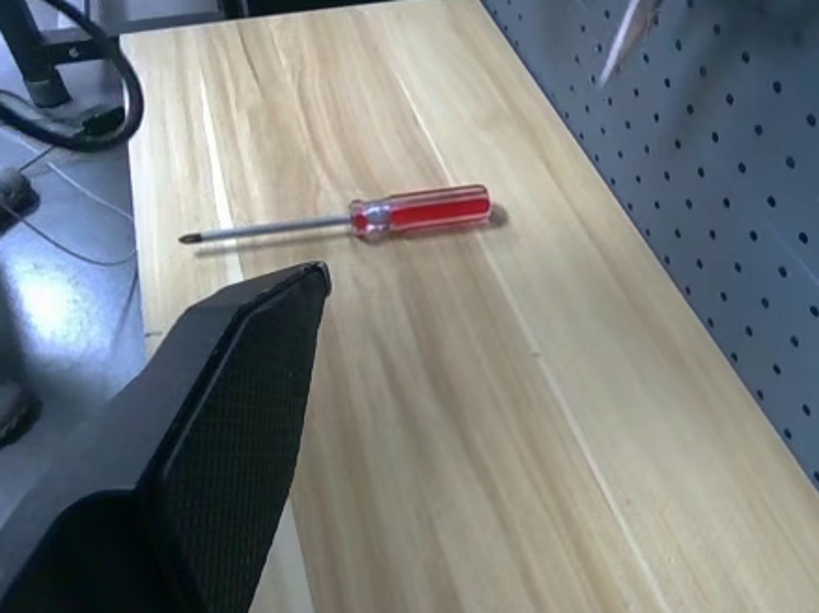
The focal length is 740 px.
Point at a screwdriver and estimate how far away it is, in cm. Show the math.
Location: (463, 205)
Endpoints: (180, 241), (489, 203)
Size in the image = √((489 - 180)² + (241 - 203)²) = 311 px
Actual size ≈ 18.4 cm
Distance from the camera = focal length · actual size / size in the image = 740 · 18.4 / 311 = 43.8 cm
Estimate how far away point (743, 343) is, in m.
0.386
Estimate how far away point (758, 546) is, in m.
0.337
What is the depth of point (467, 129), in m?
0.530
